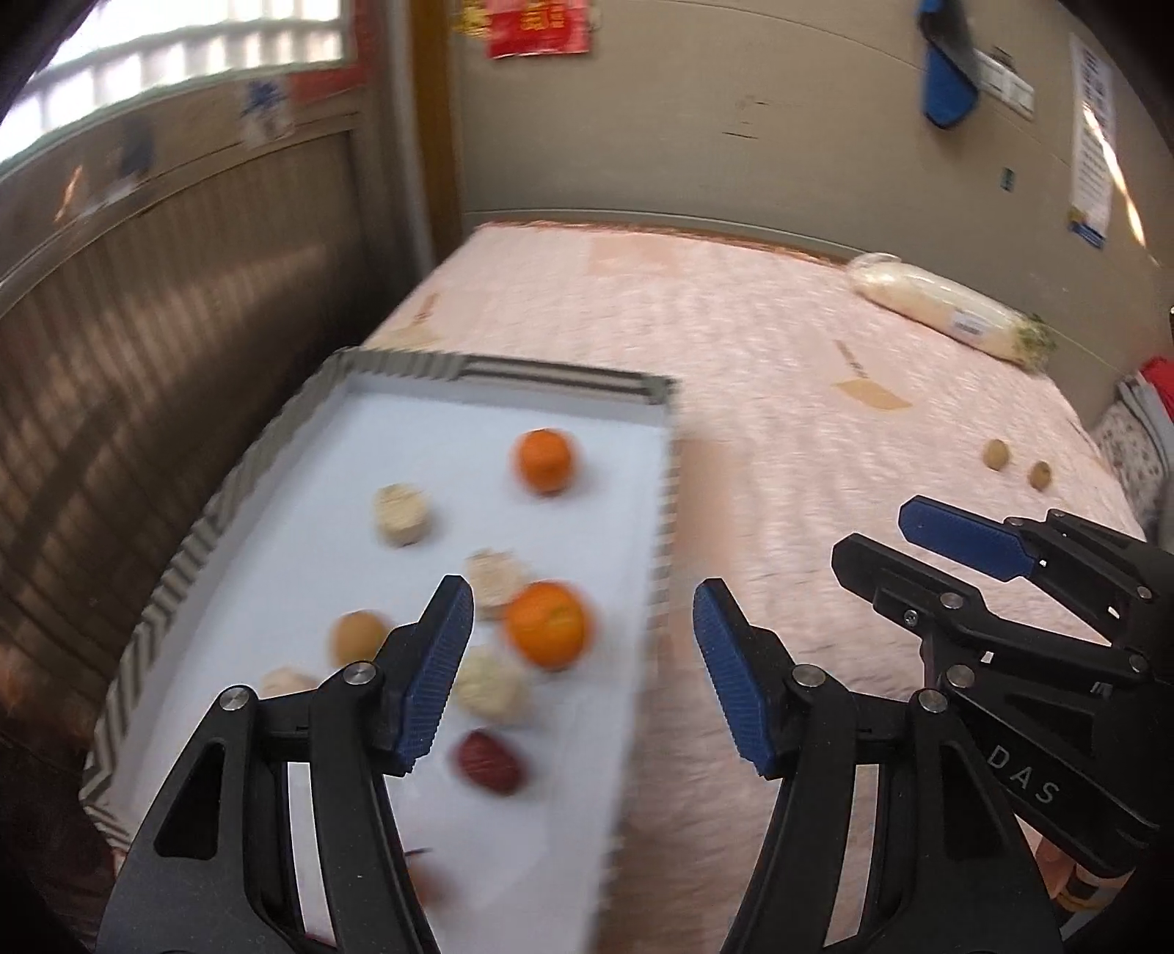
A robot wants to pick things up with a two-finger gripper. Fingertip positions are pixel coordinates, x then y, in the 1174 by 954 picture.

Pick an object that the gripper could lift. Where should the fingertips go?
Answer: [[467, 811], [518, 718]]

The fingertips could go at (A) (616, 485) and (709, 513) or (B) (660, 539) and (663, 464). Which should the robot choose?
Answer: A

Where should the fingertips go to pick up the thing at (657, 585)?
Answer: [[624, 553], [685, 562]]

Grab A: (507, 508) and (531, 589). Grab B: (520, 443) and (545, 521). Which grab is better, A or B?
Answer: B

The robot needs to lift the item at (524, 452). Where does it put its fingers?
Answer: [[512, 498], [587, 467]]

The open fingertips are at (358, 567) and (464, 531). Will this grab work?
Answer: No

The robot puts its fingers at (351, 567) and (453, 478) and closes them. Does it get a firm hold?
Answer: Yes

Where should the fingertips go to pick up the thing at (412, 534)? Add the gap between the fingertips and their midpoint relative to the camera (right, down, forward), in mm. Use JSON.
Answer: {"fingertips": [[362, 542], [448, 501]], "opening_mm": 48, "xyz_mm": [-87, 21, 212]}

